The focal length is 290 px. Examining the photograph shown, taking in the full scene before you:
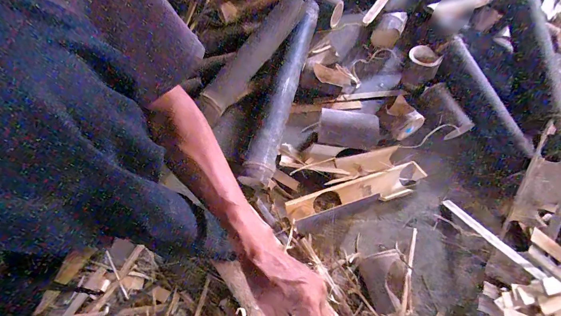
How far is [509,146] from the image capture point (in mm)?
609

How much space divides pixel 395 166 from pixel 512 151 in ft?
0.784

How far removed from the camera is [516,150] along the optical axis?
603mm

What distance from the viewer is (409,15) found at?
0.770 metres

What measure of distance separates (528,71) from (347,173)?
0.622m

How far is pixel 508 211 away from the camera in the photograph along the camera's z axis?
599 millimetres

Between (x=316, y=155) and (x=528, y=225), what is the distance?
448mm

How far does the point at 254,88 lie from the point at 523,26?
0.688 metres

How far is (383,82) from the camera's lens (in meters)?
0.771

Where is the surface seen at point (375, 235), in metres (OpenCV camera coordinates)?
(0.194, 0.157, 0.594)

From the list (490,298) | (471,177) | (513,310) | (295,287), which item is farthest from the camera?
(471,177)

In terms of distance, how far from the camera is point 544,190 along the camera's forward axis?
23.03 inches

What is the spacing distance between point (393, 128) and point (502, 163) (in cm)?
22.8

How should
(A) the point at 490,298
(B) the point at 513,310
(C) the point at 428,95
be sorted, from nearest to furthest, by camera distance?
(B) the point at 513,310
(A) the point at 490,298
(C) the point at 428,95

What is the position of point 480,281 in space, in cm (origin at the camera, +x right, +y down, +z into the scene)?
(36.8, 22.7, 53.8)

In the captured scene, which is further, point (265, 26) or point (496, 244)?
point (265, 26)

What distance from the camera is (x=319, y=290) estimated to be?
0.960 ft

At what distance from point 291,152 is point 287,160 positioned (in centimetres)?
2.3

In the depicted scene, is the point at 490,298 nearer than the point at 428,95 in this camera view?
Yes

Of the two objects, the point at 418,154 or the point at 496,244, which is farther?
the point at 418,154

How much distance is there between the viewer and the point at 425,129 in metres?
0.660

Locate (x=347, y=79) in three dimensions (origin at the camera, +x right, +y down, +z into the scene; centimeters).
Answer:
(17.0, -20.0, 74.2)

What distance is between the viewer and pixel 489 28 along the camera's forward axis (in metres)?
0.779
